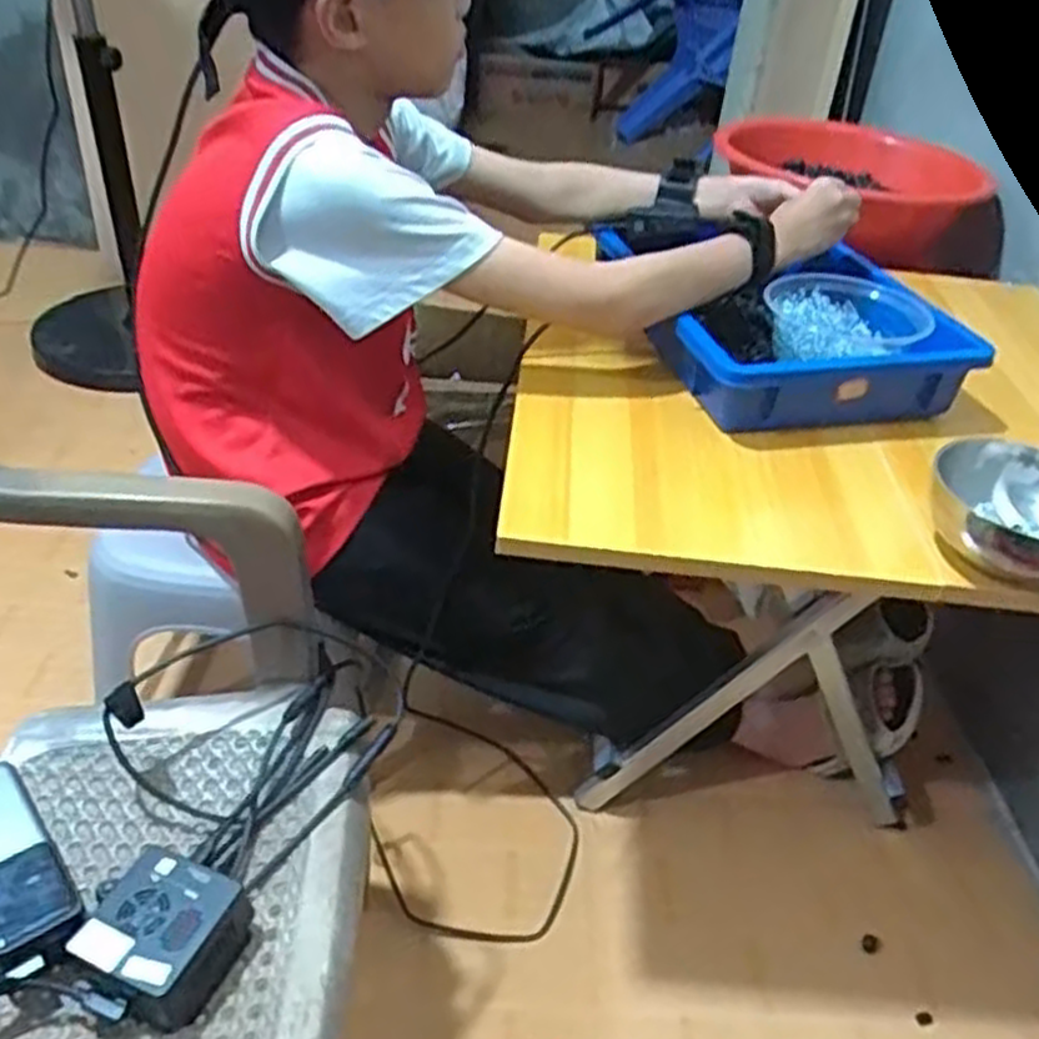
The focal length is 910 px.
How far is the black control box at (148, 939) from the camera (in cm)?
54.8
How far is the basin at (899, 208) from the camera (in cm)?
117.5
